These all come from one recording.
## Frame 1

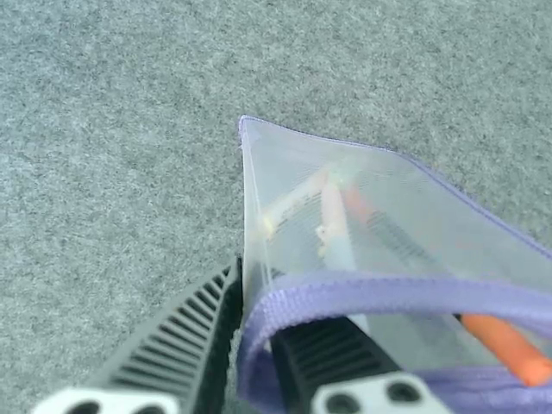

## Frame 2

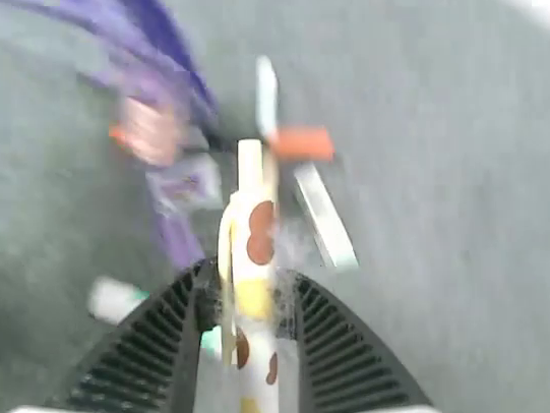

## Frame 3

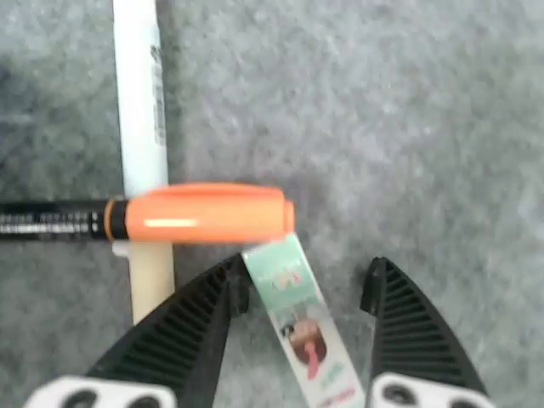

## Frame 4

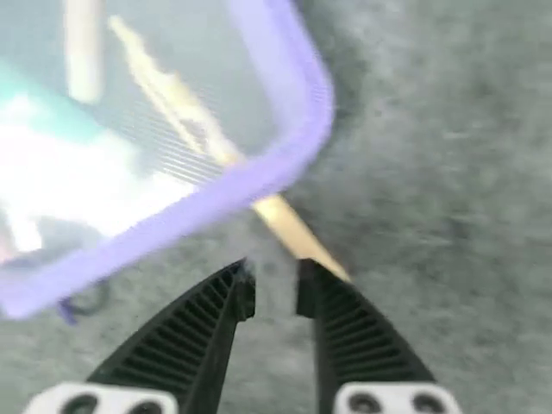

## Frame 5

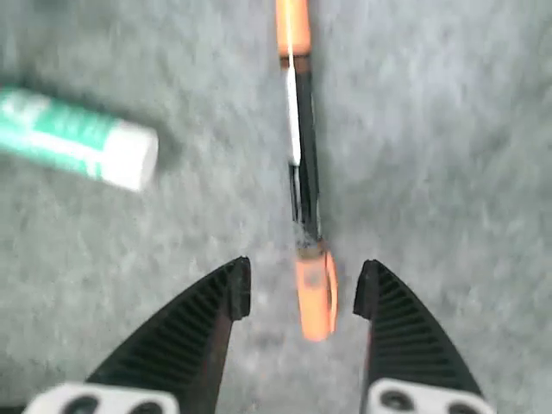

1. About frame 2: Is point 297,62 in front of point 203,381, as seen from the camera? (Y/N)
N.
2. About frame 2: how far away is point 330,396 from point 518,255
0.285 m.
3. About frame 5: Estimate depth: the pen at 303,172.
0.142 m.
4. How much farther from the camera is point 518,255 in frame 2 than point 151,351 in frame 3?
0.235 m.
